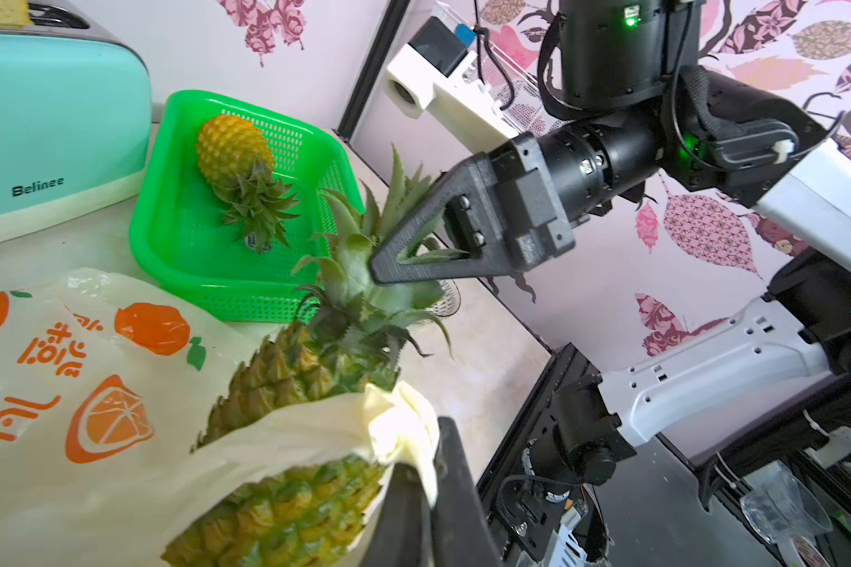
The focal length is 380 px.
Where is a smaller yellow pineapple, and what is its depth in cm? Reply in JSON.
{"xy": [231, 146], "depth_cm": 53.4}
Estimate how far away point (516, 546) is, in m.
0.415
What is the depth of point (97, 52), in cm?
36.6
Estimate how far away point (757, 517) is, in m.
0.674
